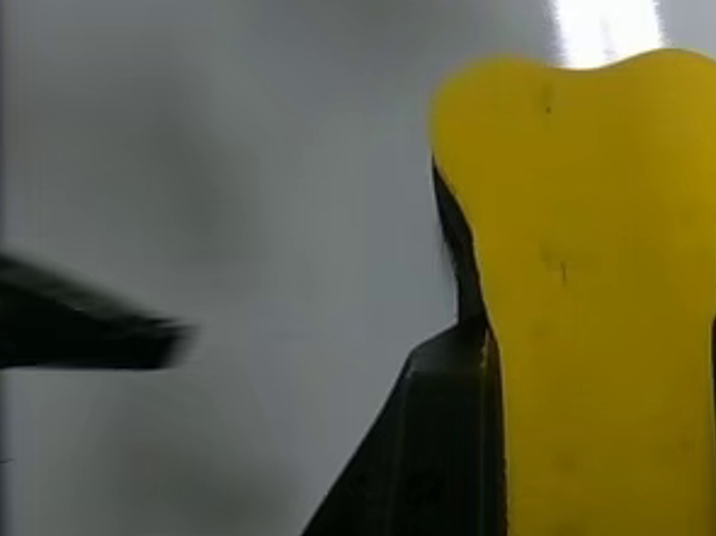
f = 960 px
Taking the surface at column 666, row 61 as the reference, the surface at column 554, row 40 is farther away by 0.02 m.
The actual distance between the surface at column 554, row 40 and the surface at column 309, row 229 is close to 0.04 m.
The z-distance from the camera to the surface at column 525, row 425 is 0.09 m.
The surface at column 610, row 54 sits 0.12 m from the camera.
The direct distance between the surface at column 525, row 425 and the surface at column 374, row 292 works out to 0.03 m.
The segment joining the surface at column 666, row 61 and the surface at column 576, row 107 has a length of 0.01 m.
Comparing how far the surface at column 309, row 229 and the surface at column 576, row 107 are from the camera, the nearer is the surface at column 576, row 107.
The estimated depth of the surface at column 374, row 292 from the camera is 0.12 m.
